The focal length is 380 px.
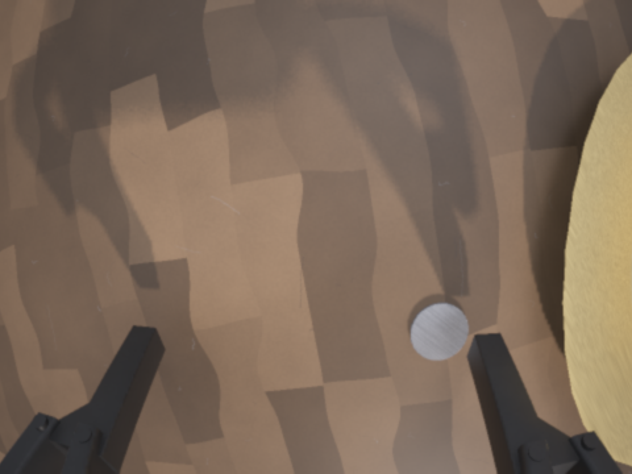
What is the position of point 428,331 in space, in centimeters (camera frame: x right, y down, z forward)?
(3.5, 3.0, 11.5)

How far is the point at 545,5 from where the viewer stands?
0.106 metres

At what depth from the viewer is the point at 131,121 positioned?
11.9 cm

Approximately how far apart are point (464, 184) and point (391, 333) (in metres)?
0.052

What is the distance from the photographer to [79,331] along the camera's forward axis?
0.126 meters

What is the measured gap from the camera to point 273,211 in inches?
4.63

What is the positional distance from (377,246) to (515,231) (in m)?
0.046

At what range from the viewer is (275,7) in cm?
11.3

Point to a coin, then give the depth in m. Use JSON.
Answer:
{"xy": [439, 331], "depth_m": 0.115}

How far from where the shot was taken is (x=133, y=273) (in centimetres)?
12.2

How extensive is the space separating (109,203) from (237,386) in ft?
0.253

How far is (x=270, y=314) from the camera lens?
0.393 feet

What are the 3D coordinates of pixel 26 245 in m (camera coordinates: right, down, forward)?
(-0.117, 0.003, 0.125)

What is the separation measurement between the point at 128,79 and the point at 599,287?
6.92 inches

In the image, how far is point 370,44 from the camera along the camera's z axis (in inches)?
4.42
